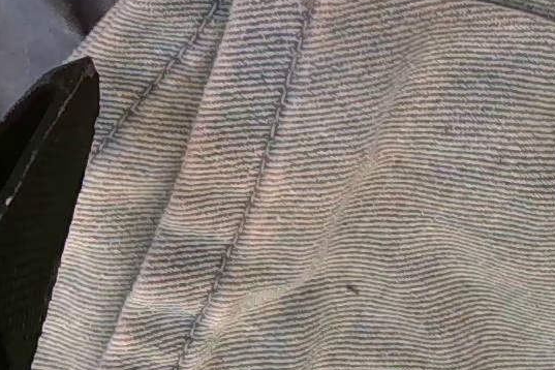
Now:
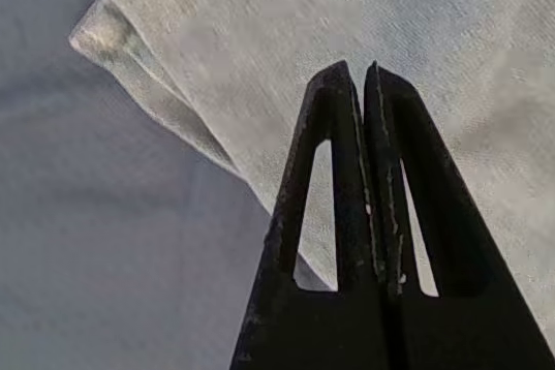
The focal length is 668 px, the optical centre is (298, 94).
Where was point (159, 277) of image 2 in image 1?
out of view
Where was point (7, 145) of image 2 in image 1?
out of view
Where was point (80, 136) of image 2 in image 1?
out of view
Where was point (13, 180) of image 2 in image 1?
out of view
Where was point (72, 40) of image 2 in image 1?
out of view
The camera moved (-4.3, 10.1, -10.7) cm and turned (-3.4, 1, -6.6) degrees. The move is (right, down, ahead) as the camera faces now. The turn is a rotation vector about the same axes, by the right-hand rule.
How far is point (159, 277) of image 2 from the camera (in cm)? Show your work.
Match in image 1: out of view, so can't triangulate
Estimated depth ≈ 30.7 cm
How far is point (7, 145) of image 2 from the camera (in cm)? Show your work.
Match in image 1: out of view, so can't triangulate
Estimated depth ≈ 29.1 cm
